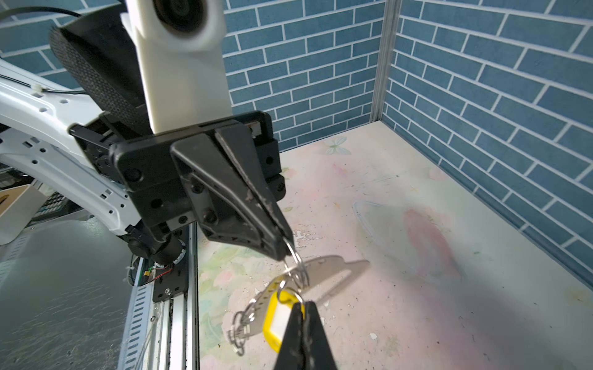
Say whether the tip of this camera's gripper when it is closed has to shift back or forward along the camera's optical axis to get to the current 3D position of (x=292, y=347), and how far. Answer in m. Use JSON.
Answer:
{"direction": "back", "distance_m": 0.026}

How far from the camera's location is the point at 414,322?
1.245 ft

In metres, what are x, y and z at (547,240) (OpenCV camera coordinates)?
(0.530, 0.093, 0.448)

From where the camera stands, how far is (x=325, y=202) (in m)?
0.578

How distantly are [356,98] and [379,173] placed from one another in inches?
12.52

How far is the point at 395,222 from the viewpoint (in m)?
0.515

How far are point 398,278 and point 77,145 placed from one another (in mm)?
514

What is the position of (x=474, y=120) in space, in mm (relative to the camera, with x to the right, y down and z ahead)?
(423, -170, 512)

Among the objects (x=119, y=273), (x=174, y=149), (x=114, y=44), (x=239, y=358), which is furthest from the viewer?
(x=119, y=273)

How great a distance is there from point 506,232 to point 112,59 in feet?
2.274

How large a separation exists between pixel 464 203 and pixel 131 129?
0.661m

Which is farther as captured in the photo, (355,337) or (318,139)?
(318,139)

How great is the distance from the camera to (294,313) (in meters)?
0.084

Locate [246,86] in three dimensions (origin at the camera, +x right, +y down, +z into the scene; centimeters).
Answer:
(-16.3, -29.8, 62.1)

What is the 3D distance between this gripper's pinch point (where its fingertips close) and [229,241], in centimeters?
6.1

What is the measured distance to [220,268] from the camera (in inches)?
19.04

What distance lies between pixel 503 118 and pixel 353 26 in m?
0.453

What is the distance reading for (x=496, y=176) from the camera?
0.507 m

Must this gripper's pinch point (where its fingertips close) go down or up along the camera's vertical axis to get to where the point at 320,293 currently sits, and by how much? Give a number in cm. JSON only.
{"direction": "down", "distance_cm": 14.1}

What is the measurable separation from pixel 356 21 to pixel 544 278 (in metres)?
0.735

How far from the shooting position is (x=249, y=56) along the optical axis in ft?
1.883

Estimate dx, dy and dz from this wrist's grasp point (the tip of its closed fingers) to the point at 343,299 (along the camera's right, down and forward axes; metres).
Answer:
(0.084, 0.147, 0.321)

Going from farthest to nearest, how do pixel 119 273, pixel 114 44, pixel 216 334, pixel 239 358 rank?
1. pixel 119 273
2. pixel 216 334
3. pixel 239 358
4. pixel 114 44

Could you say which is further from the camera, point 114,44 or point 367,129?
point 367,129

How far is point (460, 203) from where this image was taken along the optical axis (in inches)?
20.95

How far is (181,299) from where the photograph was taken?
0.447 metres

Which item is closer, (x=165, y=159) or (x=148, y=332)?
(x=165, y=159)
